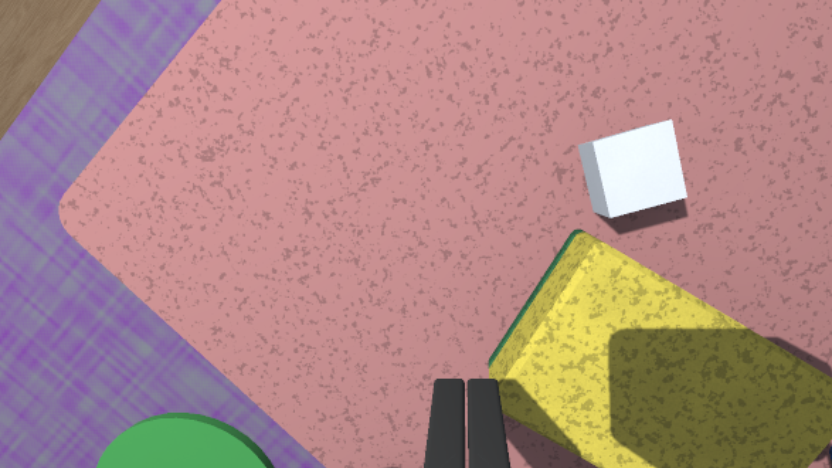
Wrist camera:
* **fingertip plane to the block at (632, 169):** 0.028 m
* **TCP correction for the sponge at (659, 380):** 0.063 m right, then 0.002 m up
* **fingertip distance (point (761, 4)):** 0.167 m
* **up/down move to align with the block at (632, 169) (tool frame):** 0.069 m up
